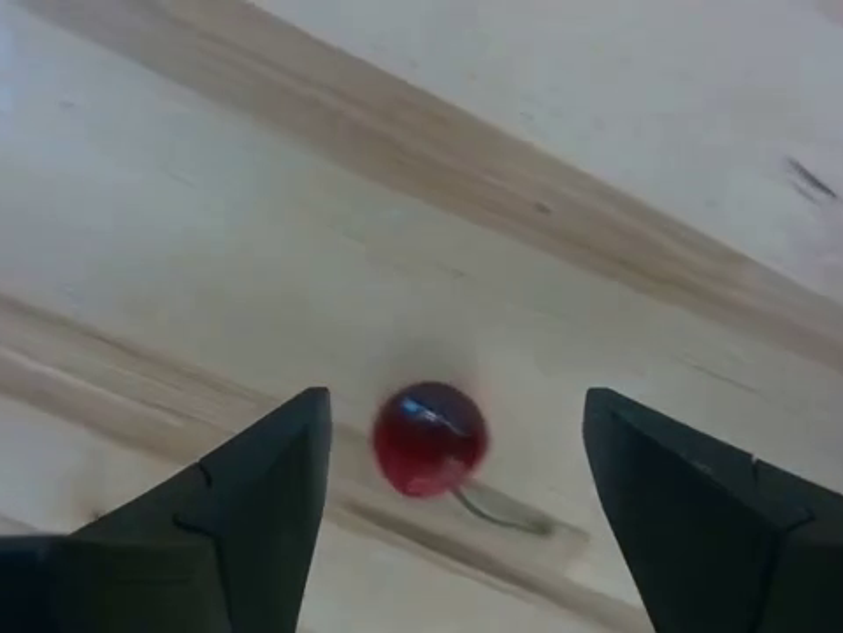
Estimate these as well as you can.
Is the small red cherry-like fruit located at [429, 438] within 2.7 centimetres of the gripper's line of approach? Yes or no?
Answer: yes
